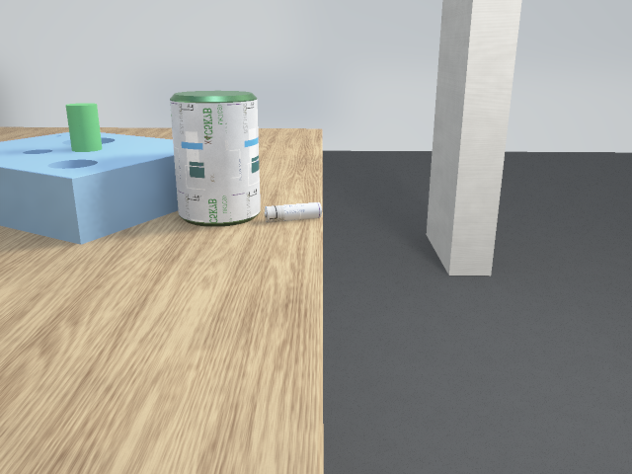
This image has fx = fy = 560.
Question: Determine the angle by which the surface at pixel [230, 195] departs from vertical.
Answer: Roughly 0°

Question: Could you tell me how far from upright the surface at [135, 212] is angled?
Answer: Roughly 0°

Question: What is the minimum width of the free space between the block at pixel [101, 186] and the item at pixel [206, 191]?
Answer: Roughly 0.4 inches

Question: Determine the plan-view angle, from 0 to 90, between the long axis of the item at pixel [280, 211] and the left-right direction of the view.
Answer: Roughly 18°

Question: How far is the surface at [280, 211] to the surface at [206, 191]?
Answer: Roughly 2.6 inches

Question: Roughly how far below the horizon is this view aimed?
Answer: Roughly 19°

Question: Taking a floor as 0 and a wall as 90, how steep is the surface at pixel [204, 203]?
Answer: Roughly 90°

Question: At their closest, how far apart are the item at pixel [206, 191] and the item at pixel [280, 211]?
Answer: Roughly 0.3 inches

